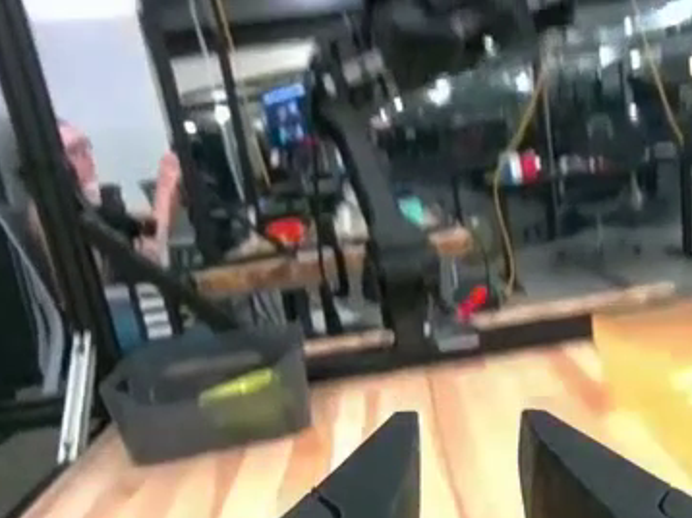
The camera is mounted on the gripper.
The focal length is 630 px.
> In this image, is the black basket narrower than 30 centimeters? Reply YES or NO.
YES
